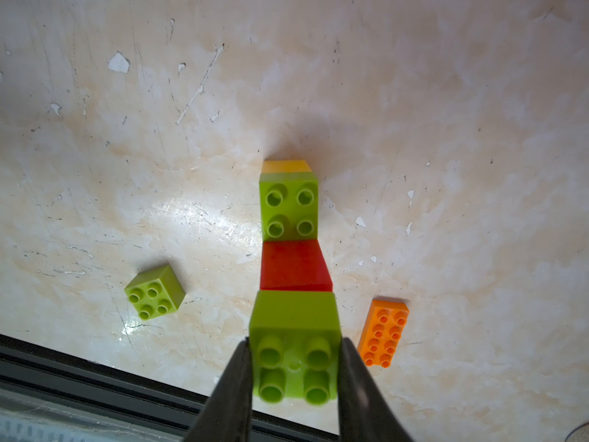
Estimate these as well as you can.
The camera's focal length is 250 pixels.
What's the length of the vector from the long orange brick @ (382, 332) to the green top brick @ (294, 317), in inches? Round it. 7 inches.
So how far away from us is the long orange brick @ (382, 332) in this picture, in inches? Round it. 9 inches.
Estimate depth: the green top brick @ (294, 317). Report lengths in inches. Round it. 4 inches.
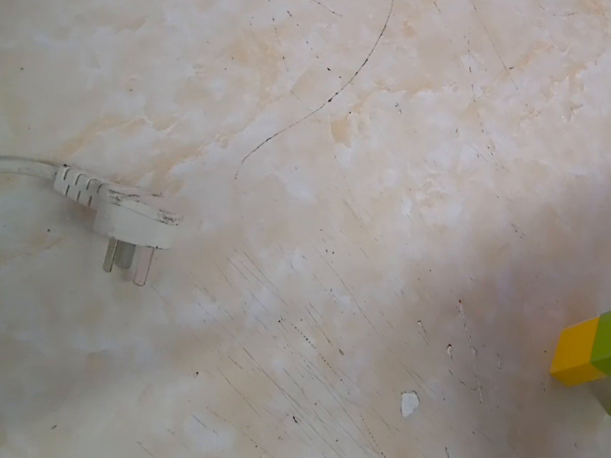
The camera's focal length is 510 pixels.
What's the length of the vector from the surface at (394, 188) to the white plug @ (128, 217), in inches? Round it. 7 inches.
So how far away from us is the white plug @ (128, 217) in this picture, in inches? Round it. 10 inches.
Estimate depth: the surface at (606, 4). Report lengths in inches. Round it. 19 inches.
